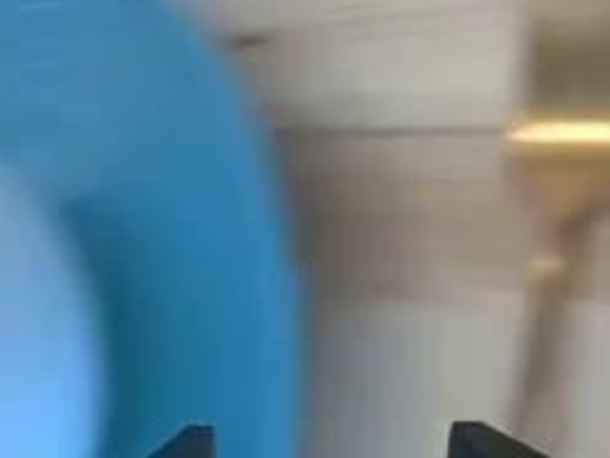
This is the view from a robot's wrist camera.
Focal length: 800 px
the fork @ (569, 139) depth (m) = 0.170
distance from camera to pixel (271, 380) (m) = 0.168
point-to-point distance the fork @ (569, 139)–pixel (473, 345) (m) = 0.048
viewer distance to pixel (399, 25) (m) = 0.194
pixel (178, 360)/pixel (473, 345) closer to camera = pixel (473, 345)
